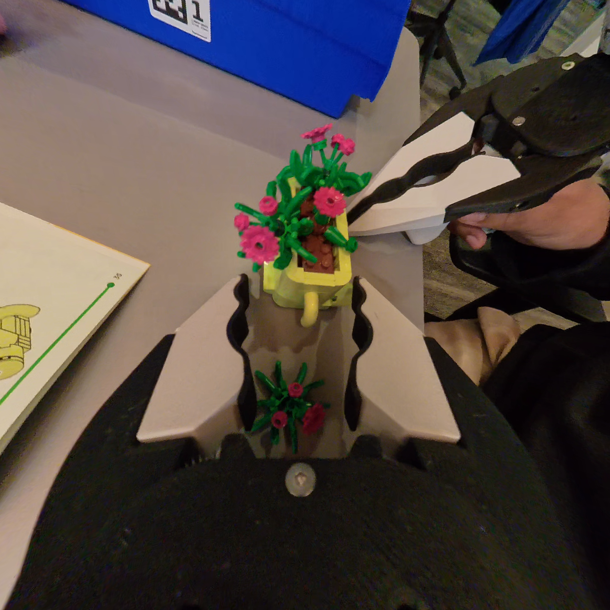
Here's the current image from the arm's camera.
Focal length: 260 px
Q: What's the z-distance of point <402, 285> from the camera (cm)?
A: About 19.7 cm.
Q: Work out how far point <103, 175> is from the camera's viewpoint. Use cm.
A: About 15.2 cm.
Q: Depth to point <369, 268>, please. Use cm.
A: About 19.3 cm.
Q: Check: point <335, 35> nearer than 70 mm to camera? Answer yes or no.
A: No.
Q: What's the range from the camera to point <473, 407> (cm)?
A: About 6.8 cm.
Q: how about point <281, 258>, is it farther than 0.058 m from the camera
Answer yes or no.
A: Yes.
